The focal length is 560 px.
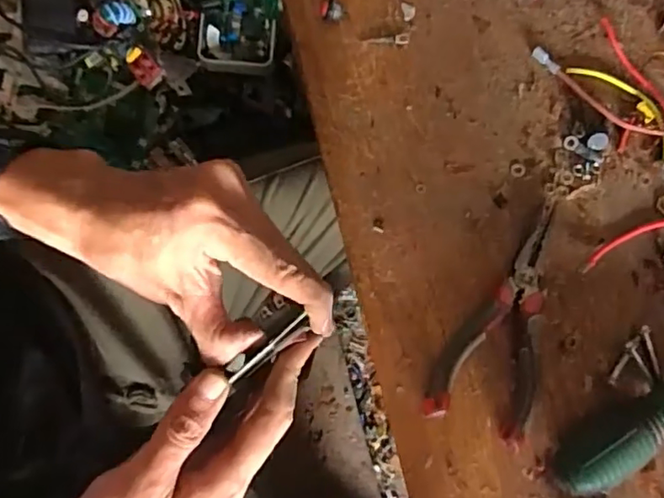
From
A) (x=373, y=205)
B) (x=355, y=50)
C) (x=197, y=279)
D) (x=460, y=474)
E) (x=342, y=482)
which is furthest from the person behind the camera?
(x=342, y=482)

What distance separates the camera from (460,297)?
349mm

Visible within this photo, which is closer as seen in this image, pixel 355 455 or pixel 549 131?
pixel 549 131

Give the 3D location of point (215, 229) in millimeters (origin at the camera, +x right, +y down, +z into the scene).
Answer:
(-53, -9, 265)

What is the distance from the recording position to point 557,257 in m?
0.35

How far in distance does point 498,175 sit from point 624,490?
20.7 centimetres

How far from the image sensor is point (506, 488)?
314 millimetres

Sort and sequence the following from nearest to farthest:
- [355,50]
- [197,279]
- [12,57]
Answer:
[197,279] < [355,50] < [12,57]

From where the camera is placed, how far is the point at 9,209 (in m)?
0.30

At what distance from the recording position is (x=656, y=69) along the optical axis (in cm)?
39.8

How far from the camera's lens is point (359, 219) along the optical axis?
37.0 cm

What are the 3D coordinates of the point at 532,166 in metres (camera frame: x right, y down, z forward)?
(0.137, -0.056, 0.376)

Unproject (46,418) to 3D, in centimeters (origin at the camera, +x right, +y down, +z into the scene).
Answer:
(-21.2, 12.6, 43.6)

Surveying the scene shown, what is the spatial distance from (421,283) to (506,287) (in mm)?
53

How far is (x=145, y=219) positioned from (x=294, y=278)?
0.252 feet

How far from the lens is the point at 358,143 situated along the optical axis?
1.269 feet

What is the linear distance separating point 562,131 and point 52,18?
1.851ft

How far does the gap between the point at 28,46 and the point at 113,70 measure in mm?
85

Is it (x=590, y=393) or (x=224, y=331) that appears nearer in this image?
(x=224, y=331)

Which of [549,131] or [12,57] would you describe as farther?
[12,57]

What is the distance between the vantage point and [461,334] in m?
0.34

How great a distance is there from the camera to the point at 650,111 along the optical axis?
1.252ft

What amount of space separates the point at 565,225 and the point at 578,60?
0.13 m
